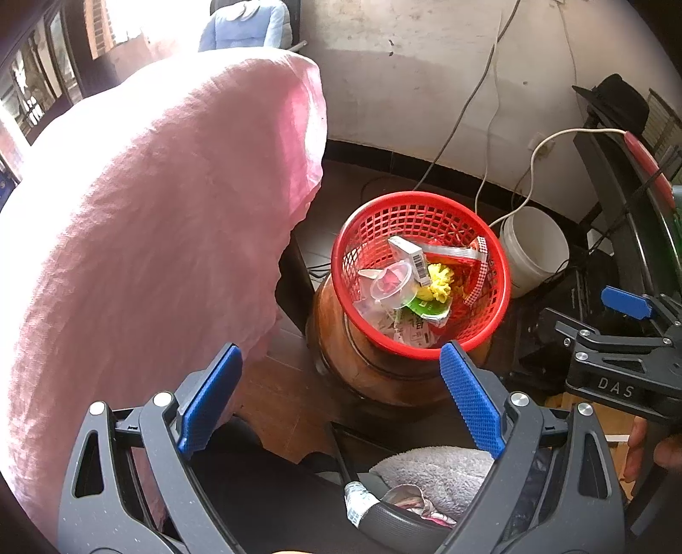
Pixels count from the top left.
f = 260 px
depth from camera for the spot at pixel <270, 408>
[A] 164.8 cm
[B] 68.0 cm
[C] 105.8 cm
[B] 68.0 cm
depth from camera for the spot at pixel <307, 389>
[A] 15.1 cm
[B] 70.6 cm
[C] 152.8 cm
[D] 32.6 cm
[B] 70.6 cm
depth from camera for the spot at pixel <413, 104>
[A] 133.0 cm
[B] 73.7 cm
[B] 73.7 cm
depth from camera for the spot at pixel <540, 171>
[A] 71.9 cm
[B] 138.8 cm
[A] 71.9 cm
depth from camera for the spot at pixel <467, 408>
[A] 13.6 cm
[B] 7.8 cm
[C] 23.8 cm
[B] 7.8 cm
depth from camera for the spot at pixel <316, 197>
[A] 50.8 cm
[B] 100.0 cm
[B] 100.0 cm
